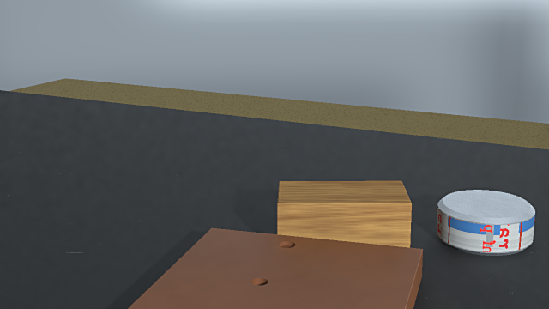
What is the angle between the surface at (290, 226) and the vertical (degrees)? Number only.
0

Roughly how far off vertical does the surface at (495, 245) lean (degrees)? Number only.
0

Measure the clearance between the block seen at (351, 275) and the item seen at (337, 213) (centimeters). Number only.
0.8

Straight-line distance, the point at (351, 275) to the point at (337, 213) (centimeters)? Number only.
9.4

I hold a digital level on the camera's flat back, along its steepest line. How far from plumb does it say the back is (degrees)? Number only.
16

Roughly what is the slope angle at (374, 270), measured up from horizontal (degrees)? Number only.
0

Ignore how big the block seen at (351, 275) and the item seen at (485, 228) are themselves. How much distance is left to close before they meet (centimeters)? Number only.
6.5

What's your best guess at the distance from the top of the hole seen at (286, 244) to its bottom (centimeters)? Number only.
0.4

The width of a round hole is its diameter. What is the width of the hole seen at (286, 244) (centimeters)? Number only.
1.4

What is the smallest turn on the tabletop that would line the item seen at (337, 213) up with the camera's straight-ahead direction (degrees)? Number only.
88

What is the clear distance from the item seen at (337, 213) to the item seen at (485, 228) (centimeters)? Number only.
3.1

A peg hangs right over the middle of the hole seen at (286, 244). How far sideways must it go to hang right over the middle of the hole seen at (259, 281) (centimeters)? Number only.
7.4

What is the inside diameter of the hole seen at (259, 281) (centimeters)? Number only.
1.3

